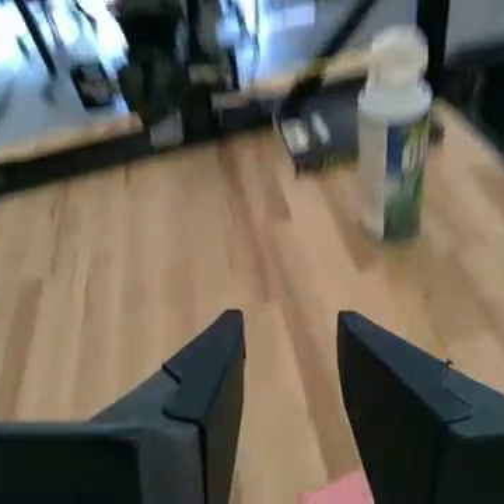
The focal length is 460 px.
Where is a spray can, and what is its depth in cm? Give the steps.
Pixel: (396, 95)
Edges: (359, 133), (429, 134)
Size in the image = sqrt((429 - 359)^2 + (134 - 133)^2) = 70 px
Actual size: about 6.2 cm
Distance = focal length * actual size / size in the image = 460 * 6.2 / 70 = 40.7 cm
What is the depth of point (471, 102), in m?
0.742
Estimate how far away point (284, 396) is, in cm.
38.7
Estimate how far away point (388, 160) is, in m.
0.424
